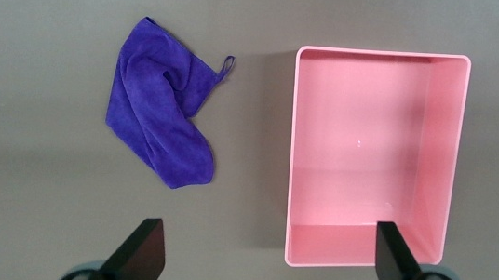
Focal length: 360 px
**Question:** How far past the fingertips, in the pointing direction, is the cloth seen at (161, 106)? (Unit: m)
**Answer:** The along-axis distance from the fingertips to the cloth seen at (161, 106) works out to 0.372 m.

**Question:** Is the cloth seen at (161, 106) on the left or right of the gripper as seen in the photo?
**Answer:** Aligning the TCP with the cloth seen at (161, 106) requires a shift to the left.

